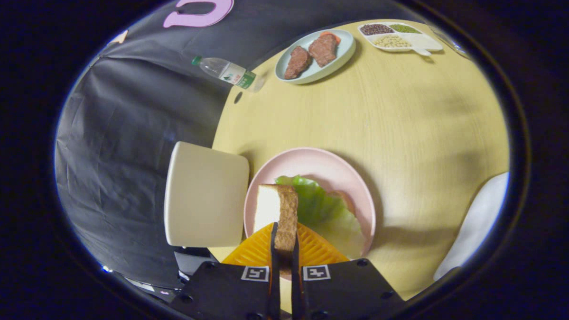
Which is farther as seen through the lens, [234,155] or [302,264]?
[234,155]

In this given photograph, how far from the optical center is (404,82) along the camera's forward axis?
0.459ft

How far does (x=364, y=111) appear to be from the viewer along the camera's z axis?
0.595 feet

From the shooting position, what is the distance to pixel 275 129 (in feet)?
1.009

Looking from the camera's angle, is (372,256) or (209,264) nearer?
(209,264)

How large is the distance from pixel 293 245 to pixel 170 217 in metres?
0.221

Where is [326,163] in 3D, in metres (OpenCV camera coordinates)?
(0.052, 0.005, 0.189)

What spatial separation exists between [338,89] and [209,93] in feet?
2.419

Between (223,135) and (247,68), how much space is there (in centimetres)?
43.2

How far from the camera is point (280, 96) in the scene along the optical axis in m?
0.329

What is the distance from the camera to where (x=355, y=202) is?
0.499 ft

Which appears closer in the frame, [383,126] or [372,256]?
[372,256]

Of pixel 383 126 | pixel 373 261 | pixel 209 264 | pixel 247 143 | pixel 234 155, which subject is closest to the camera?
pixel 209 264

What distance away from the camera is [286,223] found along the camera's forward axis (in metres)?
0.109

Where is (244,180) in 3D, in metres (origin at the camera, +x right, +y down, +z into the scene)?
(-0.080, 0.046, 0.302)

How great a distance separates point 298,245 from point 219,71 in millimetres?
457

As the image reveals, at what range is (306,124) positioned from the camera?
251 millimetres

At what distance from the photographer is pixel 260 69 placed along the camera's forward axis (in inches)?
19.05

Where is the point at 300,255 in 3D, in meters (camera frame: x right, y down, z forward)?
(0.010, 0.072, 0.085)

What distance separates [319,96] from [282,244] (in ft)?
0.832

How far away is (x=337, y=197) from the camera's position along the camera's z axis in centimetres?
15.7

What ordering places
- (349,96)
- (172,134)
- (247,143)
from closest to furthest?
(349,96) < (247,143) < (172,134)

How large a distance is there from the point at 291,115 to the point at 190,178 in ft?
0.728
